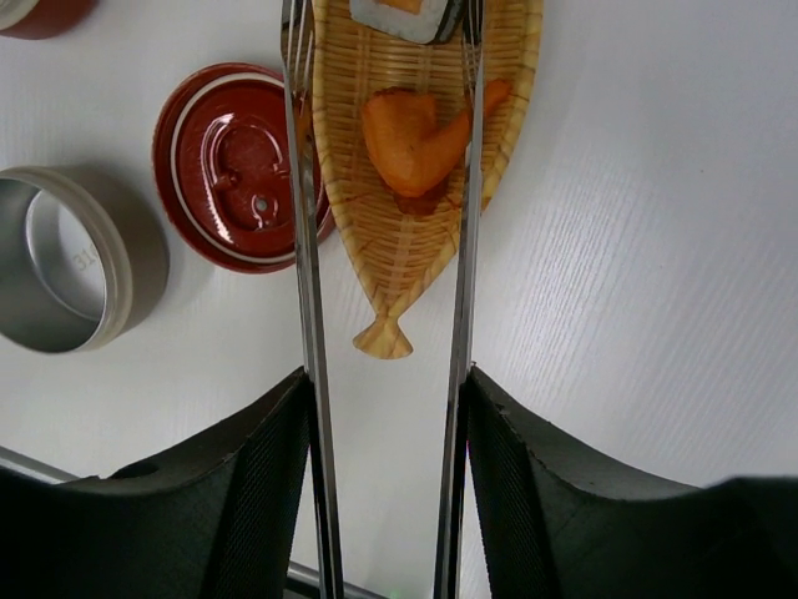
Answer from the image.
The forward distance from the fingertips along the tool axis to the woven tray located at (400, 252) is 11.1 cm.
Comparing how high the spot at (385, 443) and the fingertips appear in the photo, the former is lower.
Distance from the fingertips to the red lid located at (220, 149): 20.4 cm.
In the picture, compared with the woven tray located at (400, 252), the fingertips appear lower.
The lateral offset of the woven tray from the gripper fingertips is 0.5 cm to the right.
